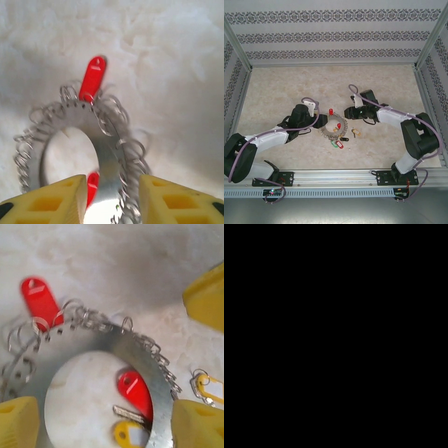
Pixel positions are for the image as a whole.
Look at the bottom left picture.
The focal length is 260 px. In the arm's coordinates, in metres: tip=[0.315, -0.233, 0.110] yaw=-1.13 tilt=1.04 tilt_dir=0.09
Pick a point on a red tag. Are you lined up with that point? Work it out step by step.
Red tag: pixel (135, 392)
Going straight down, the gripper lands at: (30, 429)
Gap right in the picture: about 0.079 m
Gap up in the picture: about 0.031 m
Picture right, in the arm's axes = (cos(yaw), sin(yaw)) = (cos(-1.13), sin(-1.13)) = (0.427, -0.904)
Picture up, in the arm's axes = (-sin(yaw), cos(yaw)) = (0.904, 0.427)
Move = gap right * picture right + gap up * picture up = 0.079 * (0.427, -0.904) + 0.031 * (0.904, 0.427) = (0.062, -0.058) m
New position = tip + move = (0.315, -0.233) + (0.062, -0.058) = (0.377, -0.291) m
Length of the move = sqrt(0.062^2 + (-0.058)^2) = 0.085 m
Lined up (within 0.02 m)? 0.085 >= 0.02, so no
